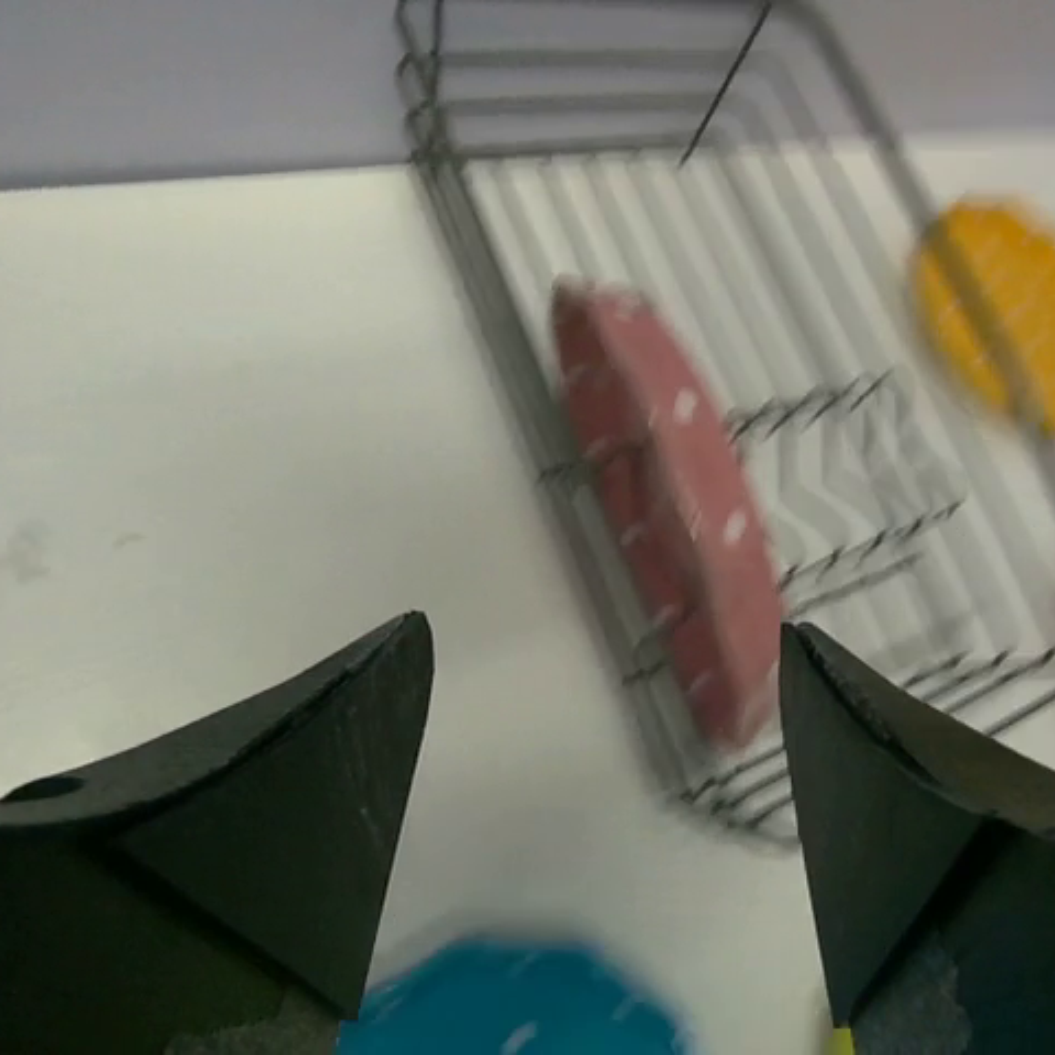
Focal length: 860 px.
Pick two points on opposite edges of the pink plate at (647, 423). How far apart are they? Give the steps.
Real size ≈ 16.2 cm
Opposite edges: (590, 283), (766, 724)
Apparent size = √((766 - 590)² + (724 - 283)²) = 475 px
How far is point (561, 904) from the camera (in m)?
0.380
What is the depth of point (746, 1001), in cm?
39.5
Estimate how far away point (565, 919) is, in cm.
37.8
